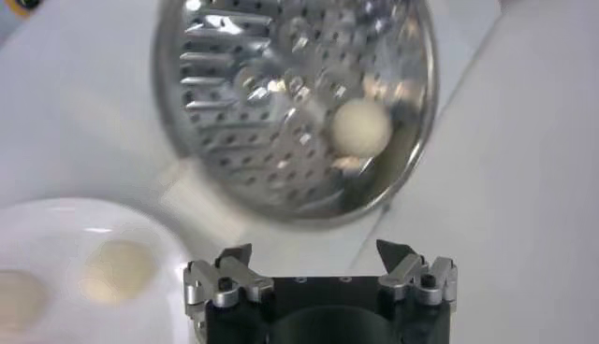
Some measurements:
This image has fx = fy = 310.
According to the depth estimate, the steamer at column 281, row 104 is 343mm from the camera.
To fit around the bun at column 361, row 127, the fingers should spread 69mm.
